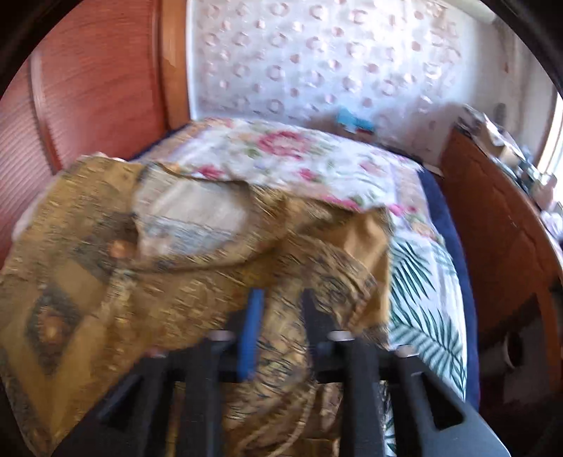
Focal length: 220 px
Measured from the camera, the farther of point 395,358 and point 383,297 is point 383,297.
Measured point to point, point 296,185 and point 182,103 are 62.7 inches apart.
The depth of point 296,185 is 27.6 inches.
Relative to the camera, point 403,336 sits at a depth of 5.7 inches.
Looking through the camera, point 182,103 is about 59.3 inches away.
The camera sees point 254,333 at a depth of 3.3 inches.
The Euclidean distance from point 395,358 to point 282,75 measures 70.1 inches.
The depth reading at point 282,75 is 51.3 inches.
